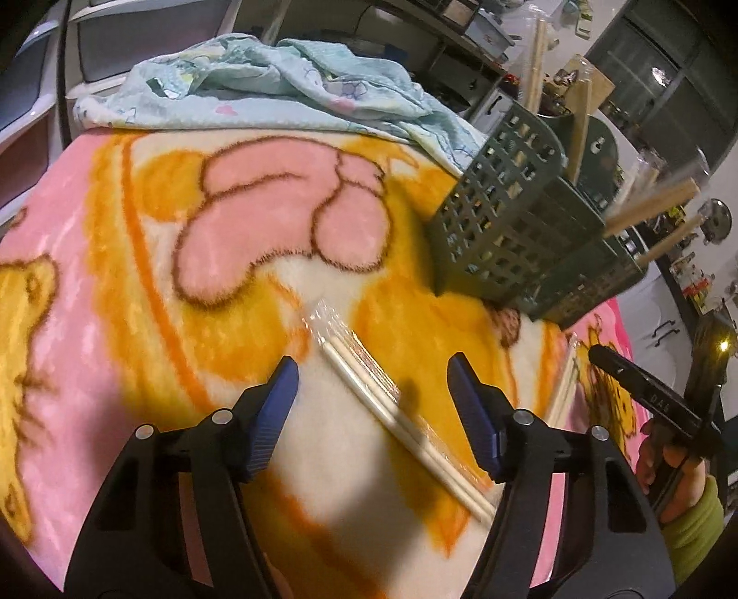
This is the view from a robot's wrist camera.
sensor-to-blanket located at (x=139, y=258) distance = 4 inches
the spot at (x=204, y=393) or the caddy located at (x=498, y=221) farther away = The caddy located at (x=498, y=221)
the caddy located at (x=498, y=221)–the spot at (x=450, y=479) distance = 5 inches
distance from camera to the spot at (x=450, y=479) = 5 inches
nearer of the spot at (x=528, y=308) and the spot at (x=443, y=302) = The spot at (x=443, y=302)
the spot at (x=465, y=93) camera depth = 45 inches
